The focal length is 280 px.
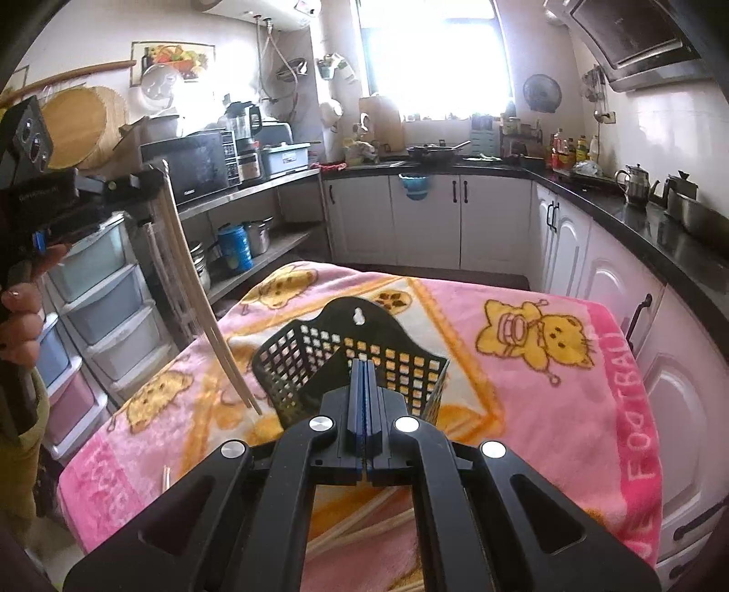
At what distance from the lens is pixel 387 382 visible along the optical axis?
10.82 inches

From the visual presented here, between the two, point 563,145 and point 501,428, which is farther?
point 563,145

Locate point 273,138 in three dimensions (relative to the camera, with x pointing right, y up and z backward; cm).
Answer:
(-53.4, 97.9, -143.1)

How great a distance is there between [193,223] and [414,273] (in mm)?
1345

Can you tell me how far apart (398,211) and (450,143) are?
75.2 cm

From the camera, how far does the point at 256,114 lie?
1065mm

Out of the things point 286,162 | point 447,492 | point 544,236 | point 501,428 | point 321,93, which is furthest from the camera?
point 321,93

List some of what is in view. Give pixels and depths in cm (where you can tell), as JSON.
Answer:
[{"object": "chopstick", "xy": [205, 314], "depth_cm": 17.6}, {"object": "pink cartoon blanket", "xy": [524, 364], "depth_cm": 35.0}, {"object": "black mesh utensil basket", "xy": [319, 360]}]

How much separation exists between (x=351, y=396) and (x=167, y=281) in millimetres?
969

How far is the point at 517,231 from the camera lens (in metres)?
1.381

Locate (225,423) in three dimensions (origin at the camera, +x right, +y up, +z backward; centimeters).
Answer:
(-18.6, -16.9, -32.3)

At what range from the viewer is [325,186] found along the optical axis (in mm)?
1657

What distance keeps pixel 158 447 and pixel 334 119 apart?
2133 mm

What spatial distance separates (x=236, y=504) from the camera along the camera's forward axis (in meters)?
0.049

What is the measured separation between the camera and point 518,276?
1519 mm

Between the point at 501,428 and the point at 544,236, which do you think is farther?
the point at 544,236

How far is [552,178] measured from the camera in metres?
0.890

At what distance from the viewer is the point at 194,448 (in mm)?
283
